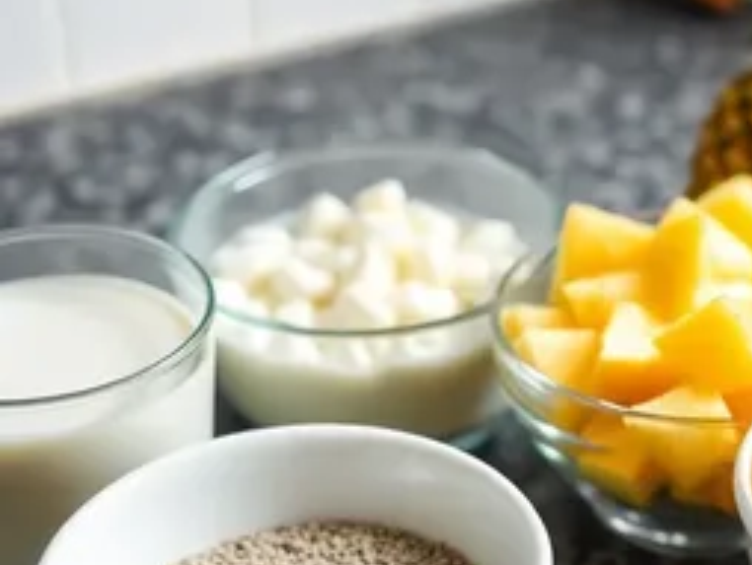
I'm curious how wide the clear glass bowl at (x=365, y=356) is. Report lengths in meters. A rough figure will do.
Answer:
0.13
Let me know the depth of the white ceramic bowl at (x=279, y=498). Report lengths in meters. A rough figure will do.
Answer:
0.95
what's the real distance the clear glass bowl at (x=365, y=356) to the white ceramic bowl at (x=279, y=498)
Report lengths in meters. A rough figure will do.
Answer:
0.07
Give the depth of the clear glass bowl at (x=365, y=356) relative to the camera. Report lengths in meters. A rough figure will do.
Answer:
1.00
